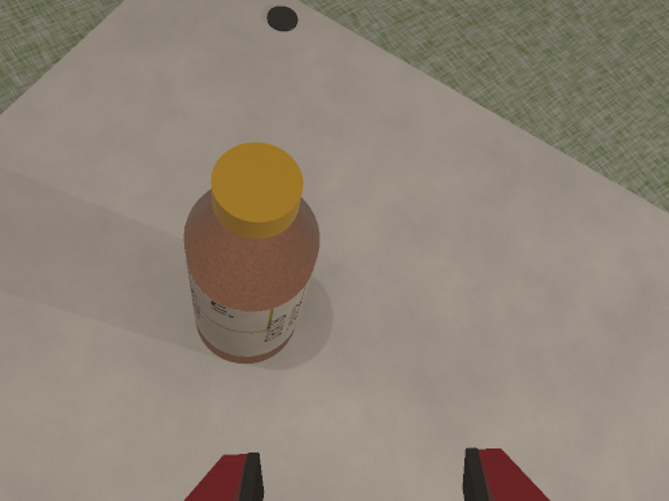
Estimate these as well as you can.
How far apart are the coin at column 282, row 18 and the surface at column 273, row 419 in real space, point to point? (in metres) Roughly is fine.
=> 0.25 meters.
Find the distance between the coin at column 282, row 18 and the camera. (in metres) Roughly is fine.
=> 0.42 meters.
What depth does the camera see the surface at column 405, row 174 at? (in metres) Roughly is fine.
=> 0.39 meters.
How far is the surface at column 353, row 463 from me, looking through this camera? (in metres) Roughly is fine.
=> 0.32 meters.
